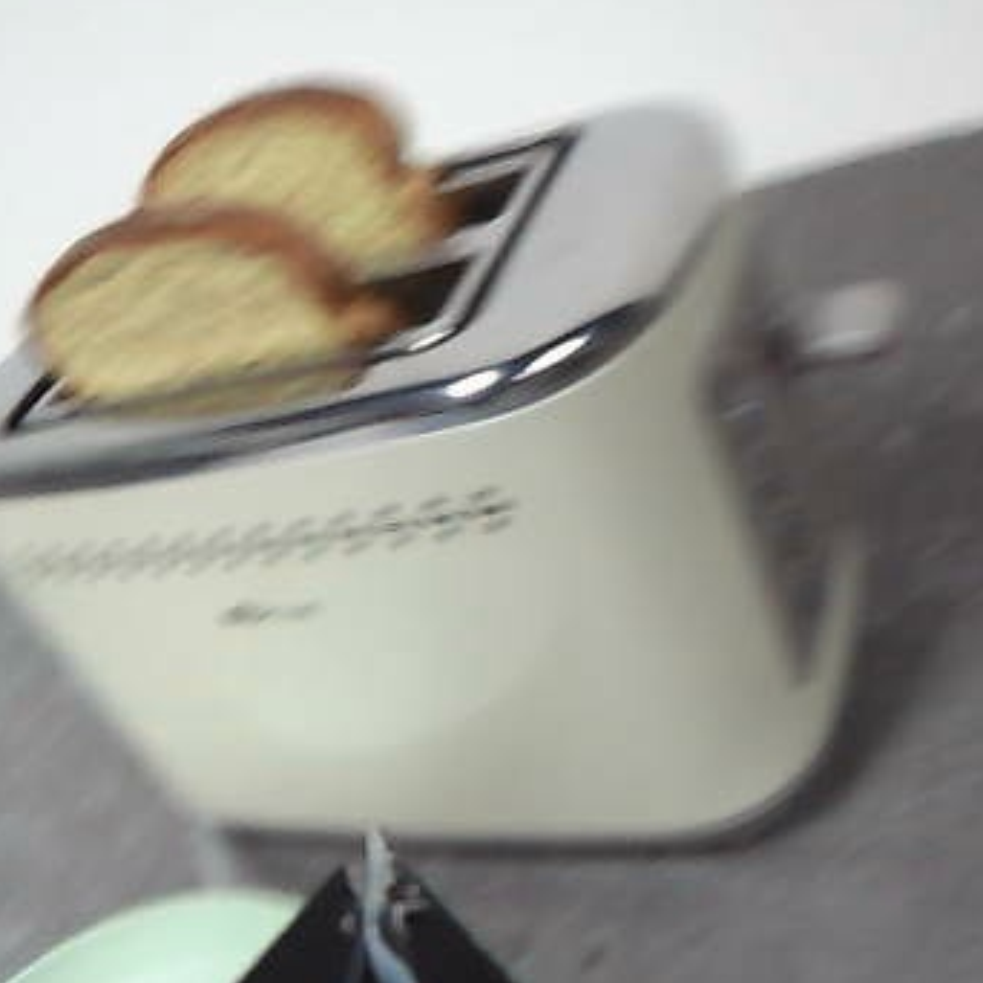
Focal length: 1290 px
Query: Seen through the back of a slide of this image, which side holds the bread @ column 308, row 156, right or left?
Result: right
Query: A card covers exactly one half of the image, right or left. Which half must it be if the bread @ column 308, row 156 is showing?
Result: right
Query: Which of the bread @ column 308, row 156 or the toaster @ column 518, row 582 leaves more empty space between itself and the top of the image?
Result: the toaster
